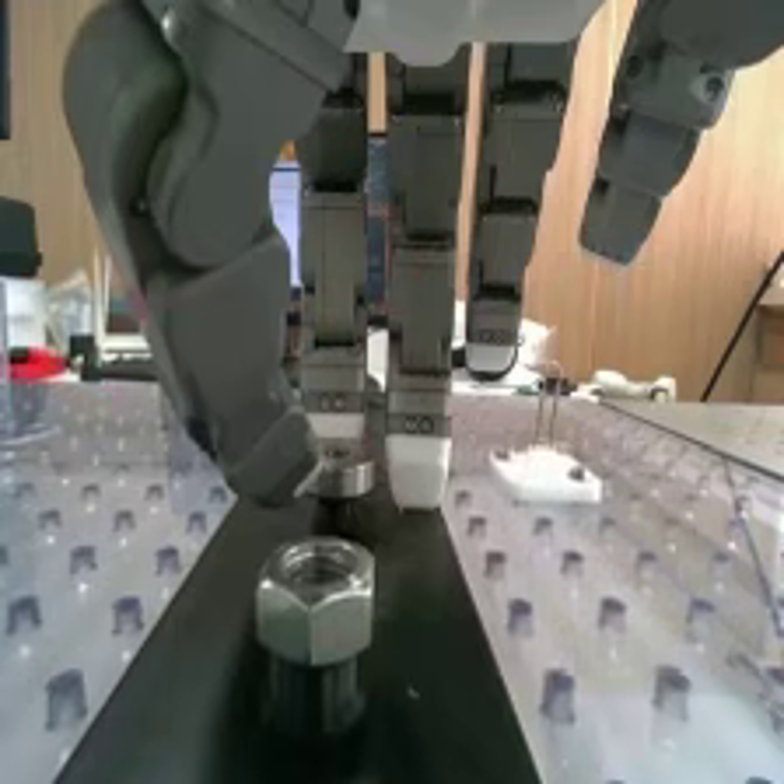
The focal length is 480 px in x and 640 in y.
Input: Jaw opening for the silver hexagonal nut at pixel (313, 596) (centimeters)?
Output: 2 cm
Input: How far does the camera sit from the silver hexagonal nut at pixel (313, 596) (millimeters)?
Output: 72 mm
